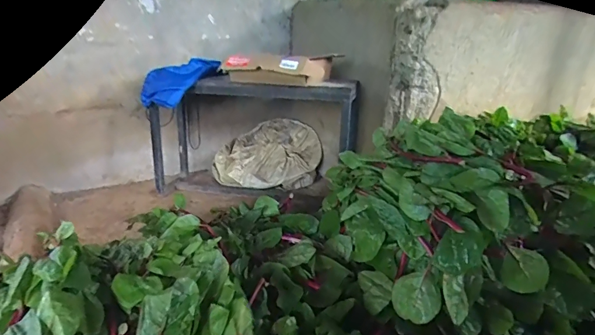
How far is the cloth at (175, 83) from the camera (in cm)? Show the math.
Edges: (140, 95), (218, 73)
Real span: about 27.4 cm
Apparent span = sqrt((218 - 140)^2 + (95 - 73)^2) = 81 px
Focal length: about 390 px
Depth = focal length * real span / apparent span = 390 * 27.4 / 81 = 131.9 cm
